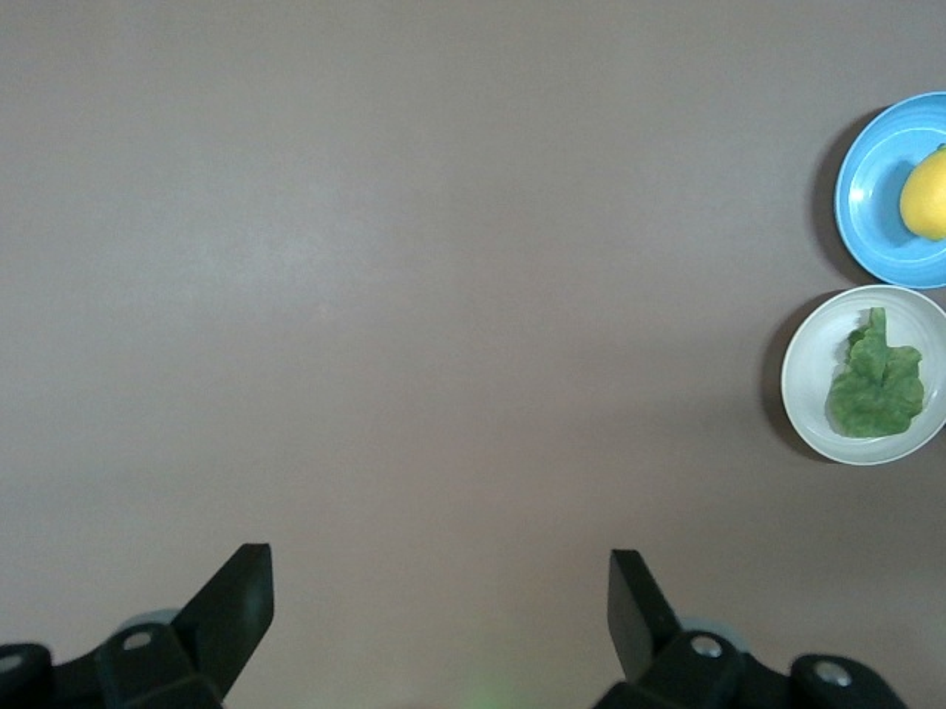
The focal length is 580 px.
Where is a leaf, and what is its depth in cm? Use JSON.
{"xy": [875, 398], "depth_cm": 62.8}
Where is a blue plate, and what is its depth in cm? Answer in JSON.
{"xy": [908, 132], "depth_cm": 59.8}
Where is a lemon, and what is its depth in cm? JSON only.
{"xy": [924, 191], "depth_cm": 57.2}
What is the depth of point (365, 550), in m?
0.667
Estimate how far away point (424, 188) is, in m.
0.613
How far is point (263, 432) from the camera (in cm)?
64.9
